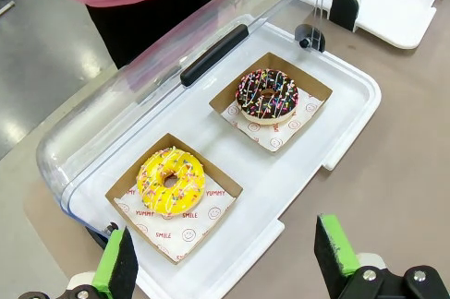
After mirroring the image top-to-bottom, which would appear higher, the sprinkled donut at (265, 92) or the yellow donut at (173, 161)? the yellow donut
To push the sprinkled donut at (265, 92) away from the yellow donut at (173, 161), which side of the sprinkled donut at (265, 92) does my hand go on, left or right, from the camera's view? left
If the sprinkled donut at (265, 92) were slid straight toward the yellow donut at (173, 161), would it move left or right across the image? left
